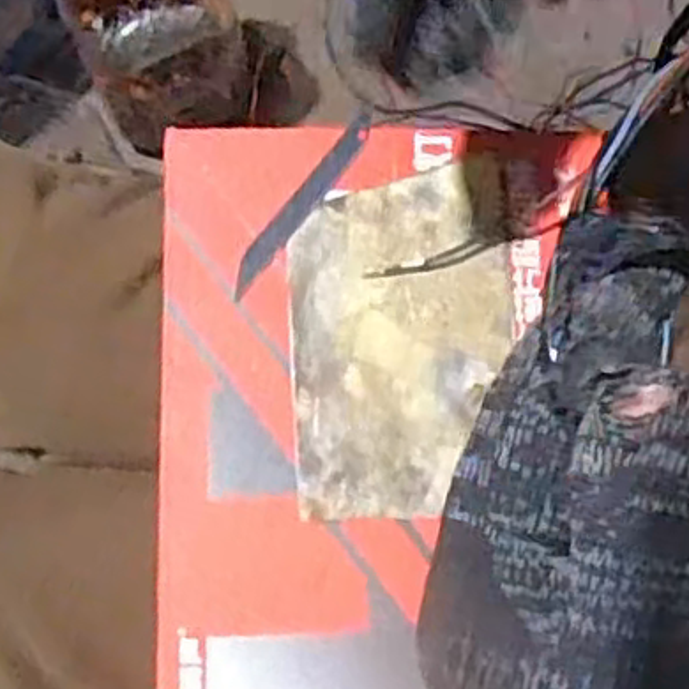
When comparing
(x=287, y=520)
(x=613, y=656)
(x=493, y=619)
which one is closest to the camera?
(x=613, y=656)

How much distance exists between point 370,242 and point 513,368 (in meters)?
0.16

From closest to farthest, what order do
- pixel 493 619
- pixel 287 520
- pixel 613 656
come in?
pixel 613 656 < pixel 493 619 < pixel 287 520

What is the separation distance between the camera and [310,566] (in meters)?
0.34

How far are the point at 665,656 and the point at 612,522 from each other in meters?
0.02

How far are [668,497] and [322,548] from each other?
18.6 centimetres

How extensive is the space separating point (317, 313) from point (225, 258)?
0.116 feet

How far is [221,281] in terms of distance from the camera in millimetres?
364

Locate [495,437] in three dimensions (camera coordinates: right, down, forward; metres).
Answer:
(0.029, 0.018, 0.210)

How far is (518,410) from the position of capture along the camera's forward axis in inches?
8.22

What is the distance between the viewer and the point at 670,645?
172 millimetres

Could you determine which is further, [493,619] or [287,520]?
[287,520]

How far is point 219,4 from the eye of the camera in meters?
0.72

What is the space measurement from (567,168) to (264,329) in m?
0.12

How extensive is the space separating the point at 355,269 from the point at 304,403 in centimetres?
4.8

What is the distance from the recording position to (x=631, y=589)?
0.17m

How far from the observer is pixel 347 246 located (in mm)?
367

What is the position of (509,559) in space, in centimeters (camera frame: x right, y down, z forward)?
(3.1, 4.0, 20.5)

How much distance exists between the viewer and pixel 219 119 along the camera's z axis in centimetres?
77.8

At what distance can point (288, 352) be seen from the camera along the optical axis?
0.36 meters

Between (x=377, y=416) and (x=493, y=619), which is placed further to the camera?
(x=377, y=416)

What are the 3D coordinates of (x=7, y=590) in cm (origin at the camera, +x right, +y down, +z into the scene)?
(-11.7, 8.6, 38.9)

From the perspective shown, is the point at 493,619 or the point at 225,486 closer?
the point at 493,619
